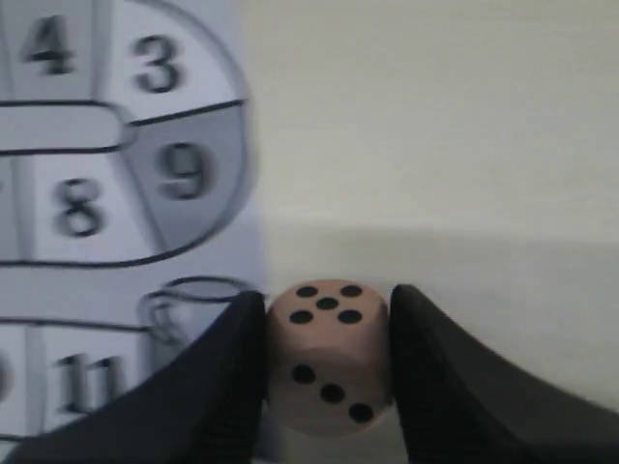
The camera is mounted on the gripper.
In reality, the die at (328, 353) is 0.028 m wide.
